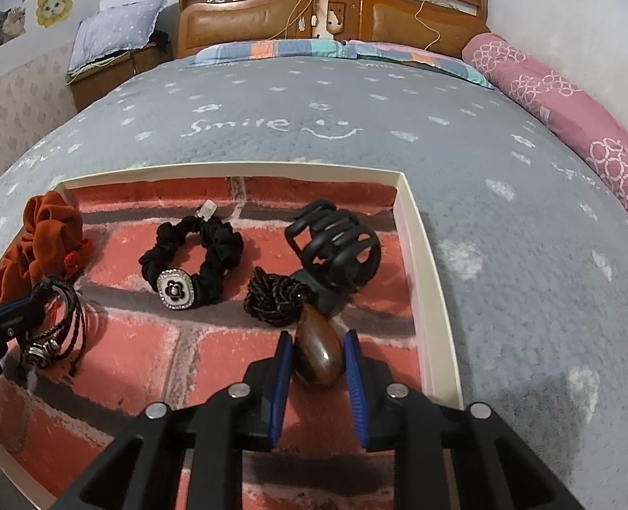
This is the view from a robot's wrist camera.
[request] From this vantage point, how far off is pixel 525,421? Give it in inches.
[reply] 3.8
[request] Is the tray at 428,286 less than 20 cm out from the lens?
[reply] Yes
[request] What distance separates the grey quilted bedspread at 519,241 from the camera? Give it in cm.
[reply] 19.2
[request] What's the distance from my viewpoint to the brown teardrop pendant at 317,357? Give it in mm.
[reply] 112
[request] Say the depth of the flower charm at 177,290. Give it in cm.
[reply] 13.7
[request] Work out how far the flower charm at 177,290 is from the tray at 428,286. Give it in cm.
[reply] 13.1
